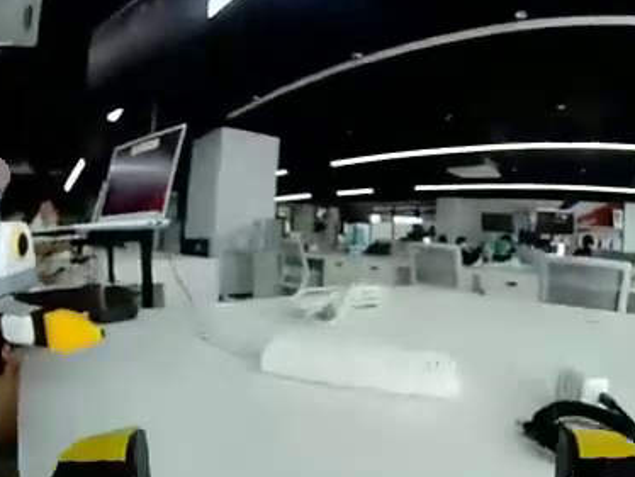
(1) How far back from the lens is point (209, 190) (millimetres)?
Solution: Depth: 4634 millimetres.
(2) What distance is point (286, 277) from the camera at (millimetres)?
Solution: The depth is 3554 millimetres.
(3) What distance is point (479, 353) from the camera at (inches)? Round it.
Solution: Estimated at 18 inches.
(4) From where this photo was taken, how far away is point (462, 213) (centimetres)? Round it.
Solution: 483 centimetres or so.
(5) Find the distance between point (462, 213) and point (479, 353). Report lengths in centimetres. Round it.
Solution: Roughly 476 centimetres in a straight line.
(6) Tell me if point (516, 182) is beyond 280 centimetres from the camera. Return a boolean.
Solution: true
